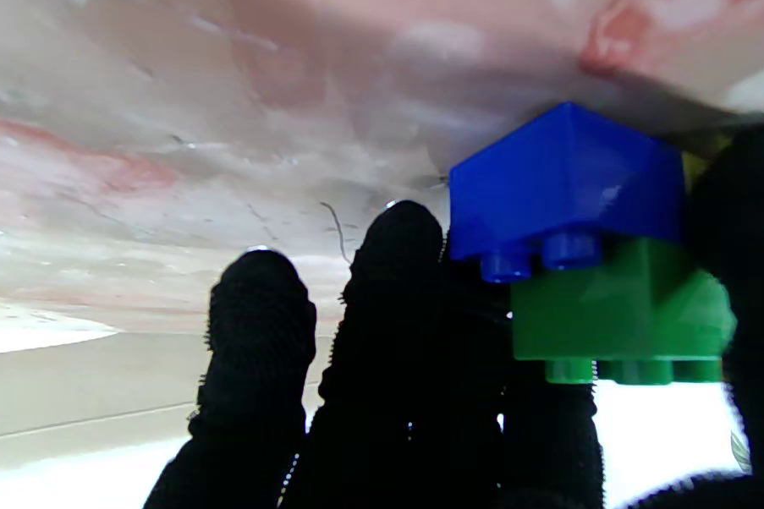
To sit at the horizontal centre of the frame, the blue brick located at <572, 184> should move left.
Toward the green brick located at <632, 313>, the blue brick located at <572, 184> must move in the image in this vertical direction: down.
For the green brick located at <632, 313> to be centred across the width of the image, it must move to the left.
